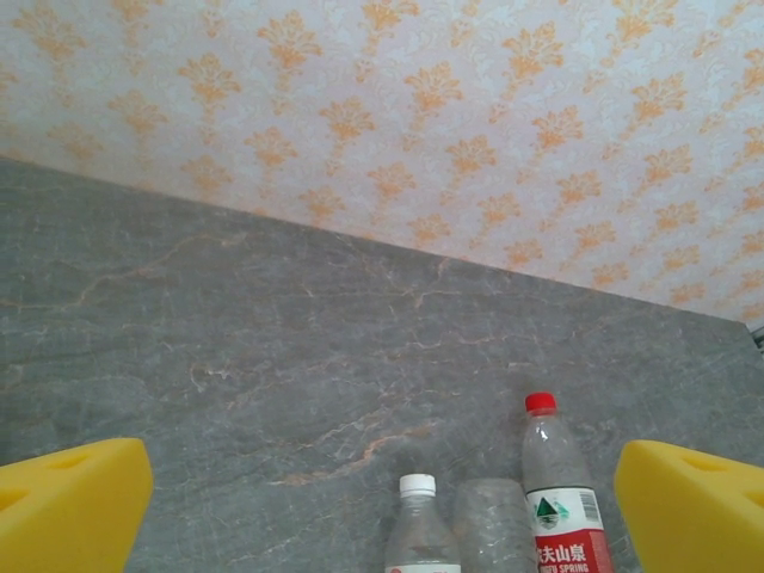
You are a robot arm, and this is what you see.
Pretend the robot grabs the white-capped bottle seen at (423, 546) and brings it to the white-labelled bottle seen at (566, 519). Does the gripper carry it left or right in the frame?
right
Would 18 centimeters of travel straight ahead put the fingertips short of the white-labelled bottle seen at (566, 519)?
Yes
